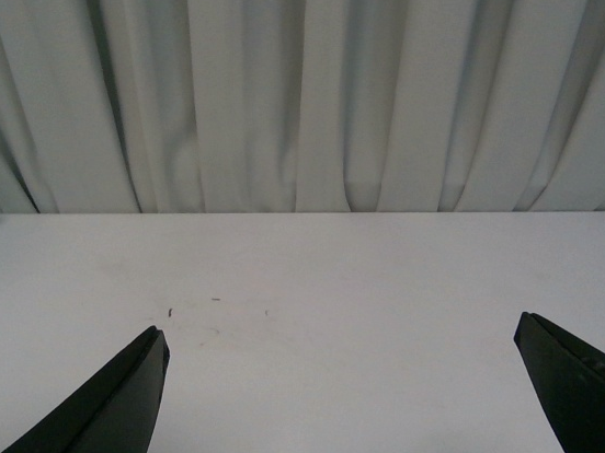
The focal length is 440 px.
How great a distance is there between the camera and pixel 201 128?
1.924 ft

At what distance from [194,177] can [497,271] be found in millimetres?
444

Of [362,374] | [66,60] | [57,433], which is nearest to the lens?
[57,433]

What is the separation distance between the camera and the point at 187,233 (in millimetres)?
666

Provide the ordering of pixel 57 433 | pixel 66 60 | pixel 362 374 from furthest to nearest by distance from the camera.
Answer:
pixel 66 60 > pixel 362 374 > pixel 57 433

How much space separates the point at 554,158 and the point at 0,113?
2.563 feet

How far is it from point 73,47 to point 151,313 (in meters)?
0.337

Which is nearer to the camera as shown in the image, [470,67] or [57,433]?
[57,433]

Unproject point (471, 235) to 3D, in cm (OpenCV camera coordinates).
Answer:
(25.6, 1.4, 66.8)

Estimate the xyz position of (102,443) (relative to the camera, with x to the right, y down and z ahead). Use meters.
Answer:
(-0.034, 0.037, 0.071)

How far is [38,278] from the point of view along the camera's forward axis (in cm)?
55.6

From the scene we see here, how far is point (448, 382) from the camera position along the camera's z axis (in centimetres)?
41.8

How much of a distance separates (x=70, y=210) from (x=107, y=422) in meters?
0.672

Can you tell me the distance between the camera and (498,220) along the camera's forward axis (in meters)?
0.707

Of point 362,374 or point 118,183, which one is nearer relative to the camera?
point 362,374

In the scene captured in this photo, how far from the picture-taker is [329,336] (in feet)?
1.541

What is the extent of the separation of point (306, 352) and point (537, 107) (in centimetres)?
43.6

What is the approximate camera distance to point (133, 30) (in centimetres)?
51.0

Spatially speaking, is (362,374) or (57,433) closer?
(57,433)

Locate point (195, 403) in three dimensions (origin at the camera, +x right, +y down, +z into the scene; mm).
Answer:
(-98, 162, 393)

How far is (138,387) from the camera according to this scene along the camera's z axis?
0.083 m

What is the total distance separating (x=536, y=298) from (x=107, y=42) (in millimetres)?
614

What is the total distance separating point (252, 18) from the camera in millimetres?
517
